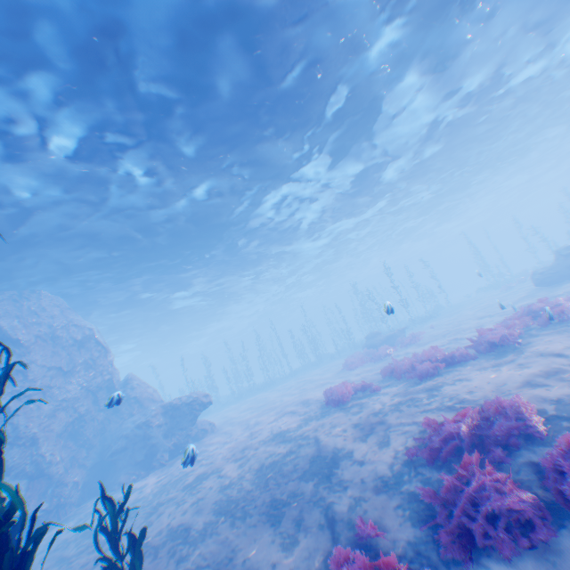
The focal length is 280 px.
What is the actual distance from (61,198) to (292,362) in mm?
63854

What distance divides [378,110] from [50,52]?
14.1m

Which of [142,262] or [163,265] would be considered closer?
[142,262]

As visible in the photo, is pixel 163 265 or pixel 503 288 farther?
pixel 503 288

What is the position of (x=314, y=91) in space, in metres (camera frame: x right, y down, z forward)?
(1.30, -8.46, 12.45)

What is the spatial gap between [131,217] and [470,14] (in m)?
18.2

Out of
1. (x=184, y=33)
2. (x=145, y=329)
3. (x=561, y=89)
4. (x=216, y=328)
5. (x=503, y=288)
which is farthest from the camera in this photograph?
(x=216, y=328)

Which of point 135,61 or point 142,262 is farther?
point 142,262

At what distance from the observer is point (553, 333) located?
9.83m

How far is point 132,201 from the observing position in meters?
14.3

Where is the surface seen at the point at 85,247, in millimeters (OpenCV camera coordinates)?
(-11339, -2156, 16234)

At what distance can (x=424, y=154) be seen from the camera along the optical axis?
2230 cm

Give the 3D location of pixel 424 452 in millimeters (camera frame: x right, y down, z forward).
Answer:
(3026, 3645, 6188)

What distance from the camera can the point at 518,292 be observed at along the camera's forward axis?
23719 mm

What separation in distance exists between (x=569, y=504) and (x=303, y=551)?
449 centimetres

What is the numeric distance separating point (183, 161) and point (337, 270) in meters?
41.1

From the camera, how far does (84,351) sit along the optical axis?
18.3 metres

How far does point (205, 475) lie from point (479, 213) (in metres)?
63.4

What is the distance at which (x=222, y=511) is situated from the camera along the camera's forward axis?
771 centimetres

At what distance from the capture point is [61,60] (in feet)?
26.2

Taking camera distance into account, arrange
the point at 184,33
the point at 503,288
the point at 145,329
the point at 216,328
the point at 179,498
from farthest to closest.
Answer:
the point at 216,328
the point at 145,329
the point at 503,288
the point at 179,498
the point at 184,33

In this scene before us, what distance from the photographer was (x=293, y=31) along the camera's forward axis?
384 inches

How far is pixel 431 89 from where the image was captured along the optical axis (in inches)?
607
